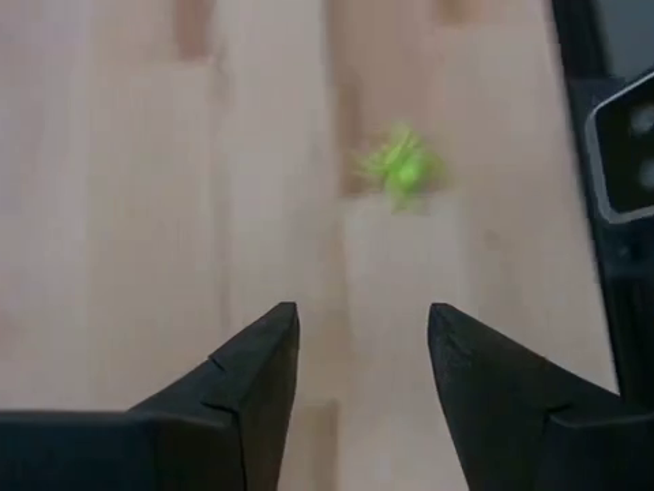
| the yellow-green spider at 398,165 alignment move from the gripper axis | 1.6 cm right, then 2.8 cm up |
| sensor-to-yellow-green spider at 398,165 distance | 16.5 cm |
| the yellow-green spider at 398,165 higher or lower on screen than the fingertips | higher |
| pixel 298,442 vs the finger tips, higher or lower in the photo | lower |
